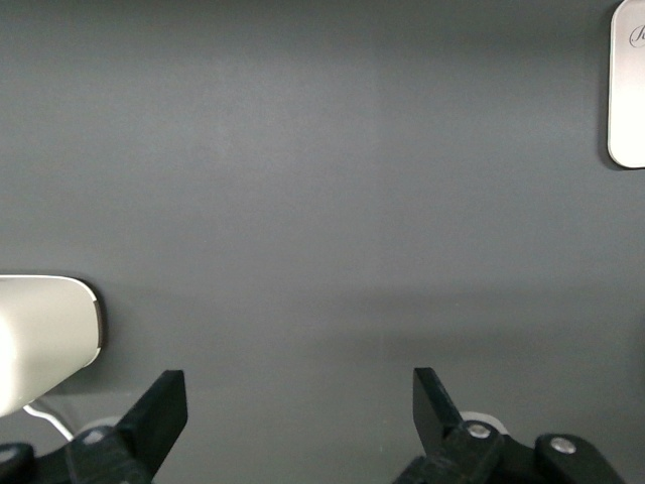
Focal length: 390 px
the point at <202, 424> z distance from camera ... 23 in.
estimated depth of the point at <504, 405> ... 23 in.
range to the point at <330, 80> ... 21 in.
